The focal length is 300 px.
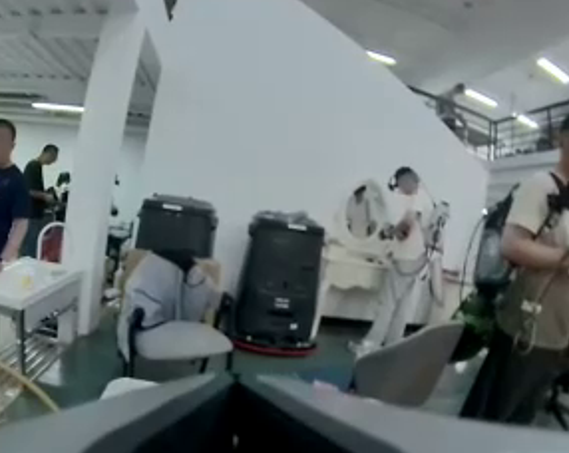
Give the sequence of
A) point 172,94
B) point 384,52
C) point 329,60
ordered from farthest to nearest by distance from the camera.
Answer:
1. point 384,52
2. point 329,60
3. point 172,94

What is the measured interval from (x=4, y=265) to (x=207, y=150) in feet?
6.39

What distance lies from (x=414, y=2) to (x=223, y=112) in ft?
18.19

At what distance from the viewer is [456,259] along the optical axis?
11.829ft

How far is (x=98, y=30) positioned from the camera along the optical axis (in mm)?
1975

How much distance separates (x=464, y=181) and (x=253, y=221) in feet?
9.39

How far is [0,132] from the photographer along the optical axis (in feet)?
3.84

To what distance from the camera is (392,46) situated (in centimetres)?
707.6

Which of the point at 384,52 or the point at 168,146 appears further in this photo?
the point at 384,52

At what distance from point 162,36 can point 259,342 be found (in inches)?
110.17

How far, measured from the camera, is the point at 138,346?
42.17 inches

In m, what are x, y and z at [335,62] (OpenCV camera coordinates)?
(0.585, -1.746, 3.013)

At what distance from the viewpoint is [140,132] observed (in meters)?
4.64

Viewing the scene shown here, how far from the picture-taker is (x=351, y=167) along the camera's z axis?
3.13 m

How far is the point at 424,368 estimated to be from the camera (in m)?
0.94

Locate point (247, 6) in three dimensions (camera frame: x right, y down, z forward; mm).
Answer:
(-306, -2320, 2730)

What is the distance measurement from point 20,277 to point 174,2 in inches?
124.10

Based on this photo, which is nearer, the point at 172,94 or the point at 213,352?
the point at 213,352

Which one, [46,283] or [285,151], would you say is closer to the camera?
[46,283]

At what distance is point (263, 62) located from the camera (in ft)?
9.19

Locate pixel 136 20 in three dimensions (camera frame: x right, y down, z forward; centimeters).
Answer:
(-99.2, -148.5, 170.2)

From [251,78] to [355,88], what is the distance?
1124 millimetres

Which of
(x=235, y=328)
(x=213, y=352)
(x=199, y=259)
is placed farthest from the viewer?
(x=235, y=328)
